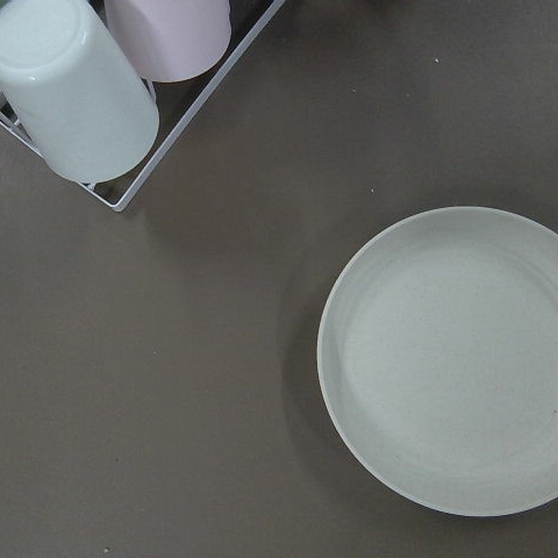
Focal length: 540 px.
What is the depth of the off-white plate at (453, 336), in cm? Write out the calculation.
Physical span ≈ 19.9 cm
Edge pixels: (453, 208), (453, 513)
Span in the image = 513 - 208 = 305 px
Distance from the camera = focal length × physical span / span in the image = 540 × 19.9 / 305 = 35.2 cm
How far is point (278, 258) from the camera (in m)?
0.40
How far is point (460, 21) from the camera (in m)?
0.41
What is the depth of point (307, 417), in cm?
38.1
